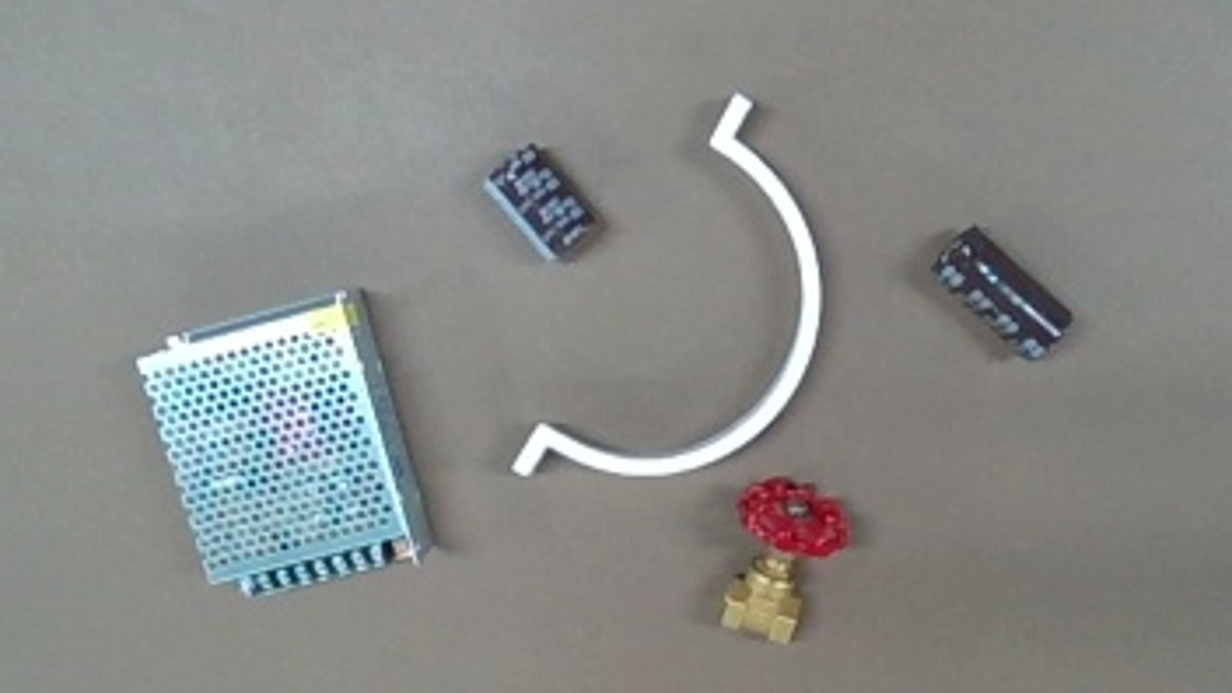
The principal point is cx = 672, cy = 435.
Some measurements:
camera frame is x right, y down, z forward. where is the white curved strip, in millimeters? -57, 2, 624
